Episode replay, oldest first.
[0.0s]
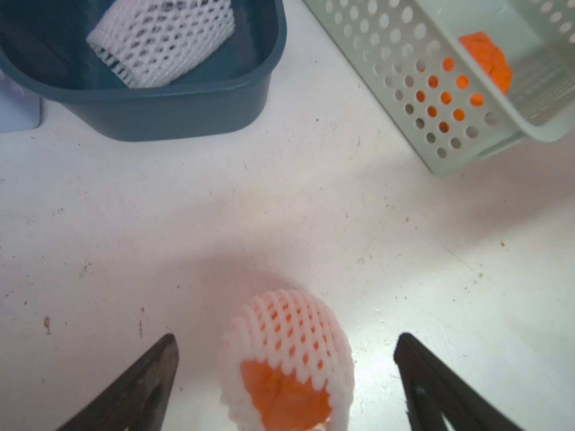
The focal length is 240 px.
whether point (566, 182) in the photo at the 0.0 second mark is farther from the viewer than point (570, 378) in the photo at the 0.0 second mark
yes
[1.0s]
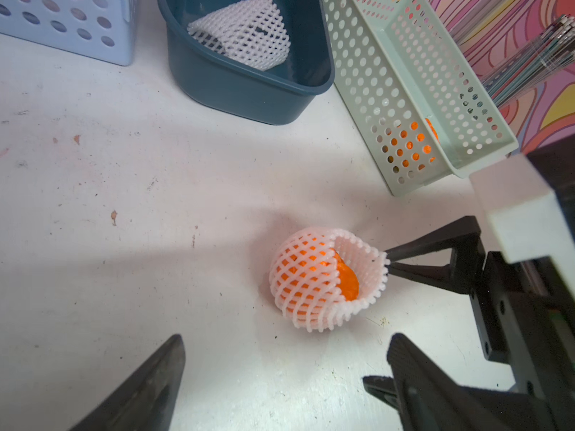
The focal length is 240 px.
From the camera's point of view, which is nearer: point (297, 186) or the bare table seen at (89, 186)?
the bare table seen at (89, 186)
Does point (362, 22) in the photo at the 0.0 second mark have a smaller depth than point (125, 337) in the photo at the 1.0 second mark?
no
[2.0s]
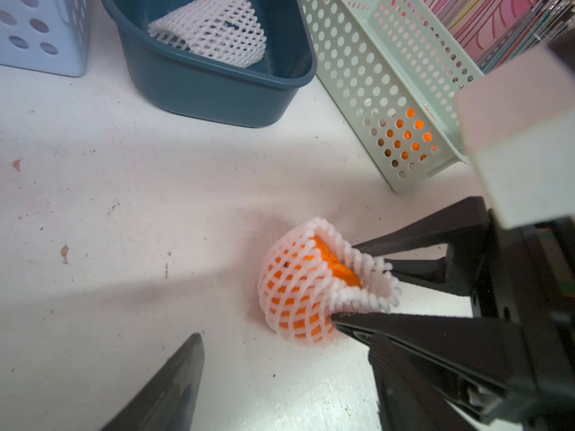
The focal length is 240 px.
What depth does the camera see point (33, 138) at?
about 158 millimetres
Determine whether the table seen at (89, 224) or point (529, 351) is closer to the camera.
point (529, 351)
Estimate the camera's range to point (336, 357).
about 187 millimetres
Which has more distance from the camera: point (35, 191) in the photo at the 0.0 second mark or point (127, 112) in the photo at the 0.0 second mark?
point (35, 191) in the photo at the 0.0 second mark
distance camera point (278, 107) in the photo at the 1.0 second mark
about 237 millimetres
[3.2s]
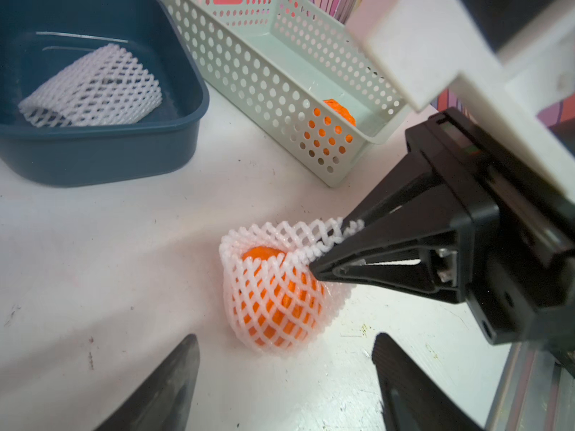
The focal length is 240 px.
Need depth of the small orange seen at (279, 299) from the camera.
about 140 millimetres
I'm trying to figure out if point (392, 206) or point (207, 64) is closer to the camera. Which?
point (392, 206)
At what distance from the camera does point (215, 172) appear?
about 255 millimetres
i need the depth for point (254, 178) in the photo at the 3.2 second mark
about 269 millimetres
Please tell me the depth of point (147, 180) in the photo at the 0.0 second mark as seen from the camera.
about 182 millimetres
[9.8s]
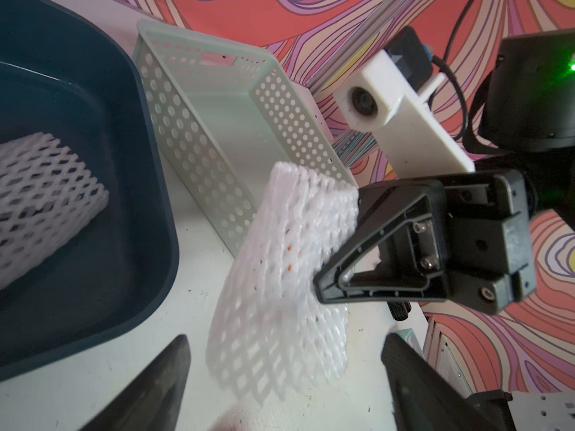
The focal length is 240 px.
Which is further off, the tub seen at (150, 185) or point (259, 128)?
point (259, 128)
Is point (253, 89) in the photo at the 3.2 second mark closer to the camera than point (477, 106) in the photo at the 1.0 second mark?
yes
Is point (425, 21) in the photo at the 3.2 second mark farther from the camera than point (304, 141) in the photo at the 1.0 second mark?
no
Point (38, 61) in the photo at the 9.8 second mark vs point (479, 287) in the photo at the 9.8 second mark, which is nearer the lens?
point (479, 287) in the photo at the 9.8 second mark
